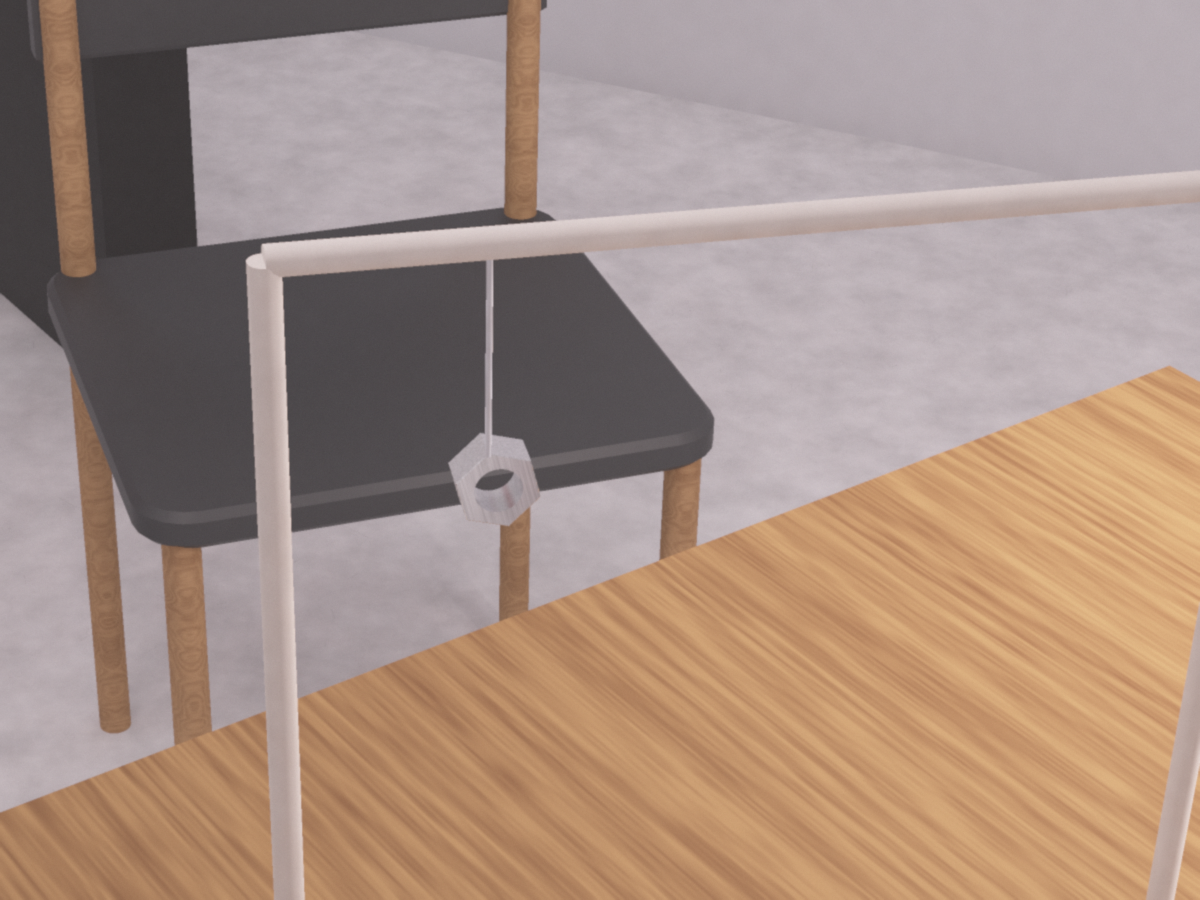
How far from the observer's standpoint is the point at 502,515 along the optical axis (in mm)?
841

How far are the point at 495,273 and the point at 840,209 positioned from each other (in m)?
1.301

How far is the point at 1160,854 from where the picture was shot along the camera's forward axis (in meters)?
0.993

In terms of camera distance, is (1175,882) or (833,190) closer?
(1175,882)

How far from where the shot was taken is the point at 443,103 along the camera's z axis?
140.61 inches

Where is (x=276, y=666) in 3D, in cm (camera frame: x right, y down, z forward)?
(-10.7, 7.2, 84.4)

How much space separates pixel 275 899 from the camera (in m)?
0.898

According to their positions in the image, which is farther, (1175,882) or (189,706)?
(189,706)

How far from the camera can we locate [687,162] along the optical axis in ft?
11.234

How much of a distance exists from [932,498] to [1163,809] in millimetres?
459

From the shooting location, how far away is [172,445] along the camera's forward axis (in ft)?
6.054

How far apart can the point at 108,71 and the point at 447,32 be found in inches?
44.95

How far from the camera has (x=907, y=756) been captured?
4.016 feet

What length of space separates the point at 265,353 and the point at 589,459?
1078 millimetres

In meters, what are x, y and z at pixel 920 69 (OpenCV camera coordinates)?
(0.431, -0.512, 3.435)

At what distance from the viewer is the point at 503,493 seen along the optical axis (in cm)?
84.9

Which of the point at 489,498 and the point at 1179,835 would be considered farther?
the point at 1179,835
